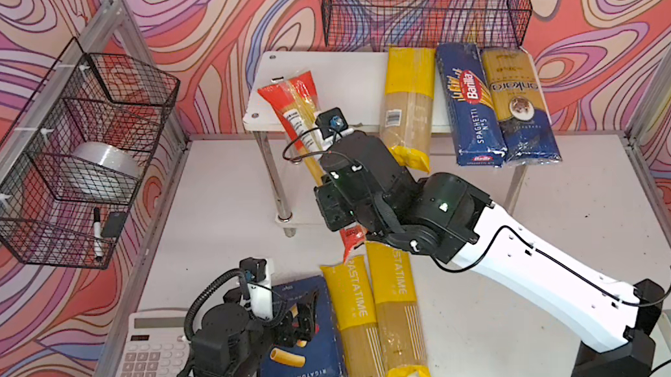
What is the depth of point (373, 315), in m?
0.90
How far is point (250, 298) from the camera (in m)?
0.67
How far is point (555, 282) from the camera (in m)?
0.47
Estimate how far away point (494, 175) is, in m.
1.11
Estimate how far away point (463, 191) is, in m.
0.49
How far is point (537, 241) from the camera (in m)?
0.48
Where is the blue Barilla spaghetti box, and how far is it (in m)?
(480, 140), 0.691 m
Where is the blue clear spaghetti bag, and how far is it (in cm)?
(529, 138), 70.6 cm
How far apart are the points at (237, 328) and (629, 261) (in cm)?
81.8
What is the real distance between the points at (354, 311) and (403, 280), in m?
0.12
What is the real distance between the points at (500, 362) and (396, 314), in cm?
20.8
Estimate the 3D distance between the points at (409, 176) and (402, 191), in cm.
2.0
